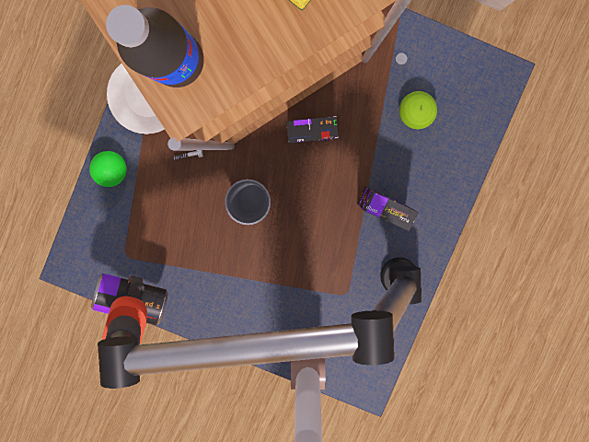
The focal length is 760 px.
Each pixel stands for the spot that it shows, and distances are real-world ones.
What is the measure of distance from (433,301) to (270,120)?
96.1 centimetres

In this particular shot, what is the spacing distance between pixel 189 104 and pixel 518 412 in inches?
67.66

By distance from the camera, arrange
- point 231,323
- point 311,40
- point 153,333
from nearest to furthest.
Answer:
point 311,40, point 231,323, point 153,333

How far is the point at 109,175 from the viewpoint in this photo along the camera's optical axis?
54.98 inches

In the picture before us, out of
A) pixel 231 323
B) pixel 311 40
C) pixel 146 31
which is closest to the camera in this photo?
pixel 146 31

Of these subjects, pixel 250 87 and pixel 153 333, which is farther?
pixel 153 333

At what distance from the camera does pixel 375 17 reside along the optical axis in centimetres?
101.6

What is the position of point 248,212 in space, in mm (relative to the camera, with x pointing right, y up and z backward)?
(-86, 17, -1446)

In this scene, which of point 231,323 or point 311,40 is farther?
point 231,323

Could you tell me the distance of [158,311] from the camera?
4.369ft

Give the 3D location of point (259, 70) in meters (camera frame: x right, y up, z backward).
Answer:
(-0.037, 0.163, -0.823)

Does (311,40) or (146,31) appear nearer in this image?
(146,31)

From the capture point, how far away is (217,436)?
87.59 inches

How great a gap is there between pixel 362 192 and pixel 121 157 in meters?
0.455

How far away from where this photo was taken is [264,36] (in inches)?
32.26

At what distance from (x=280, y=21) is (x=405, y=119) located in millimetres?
617

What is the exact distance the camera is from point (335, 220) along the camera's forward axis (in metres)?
1.460

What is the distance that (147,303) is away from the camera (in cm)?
132.7

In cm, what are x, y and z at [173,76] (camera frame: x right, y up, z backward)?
(-11.6, 13.8, -73.2)

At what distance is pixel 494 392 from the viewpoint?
2.200 meters

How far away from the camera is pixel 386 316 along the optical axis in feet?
3.250

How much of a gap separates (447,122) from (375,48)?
11.34 inches

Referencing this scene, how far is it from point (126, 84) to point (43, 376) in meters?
1.128
